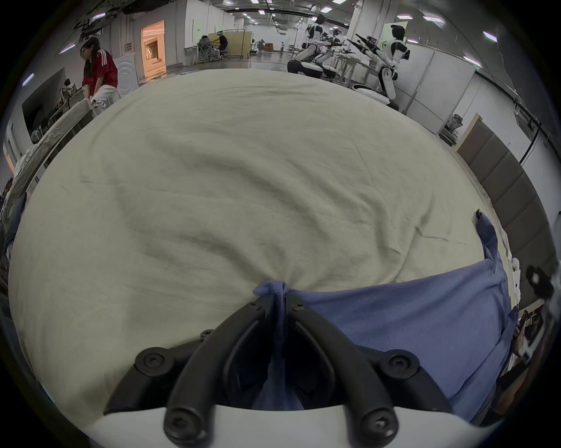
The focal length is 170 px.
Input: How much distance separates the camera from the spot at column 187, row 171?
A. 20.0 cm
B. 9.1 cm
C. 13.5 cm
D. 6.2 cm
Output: C
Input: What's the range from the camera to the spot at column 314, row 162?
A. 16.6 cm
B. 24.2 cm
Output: A
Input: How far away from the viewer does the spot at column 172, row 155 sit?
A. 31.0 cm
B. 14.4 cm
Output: B
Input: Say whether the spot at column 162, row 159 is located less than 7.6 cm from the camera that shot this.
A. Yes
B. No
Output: B
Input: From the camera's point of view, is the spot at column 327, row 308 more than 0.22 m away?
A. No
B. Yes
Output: A
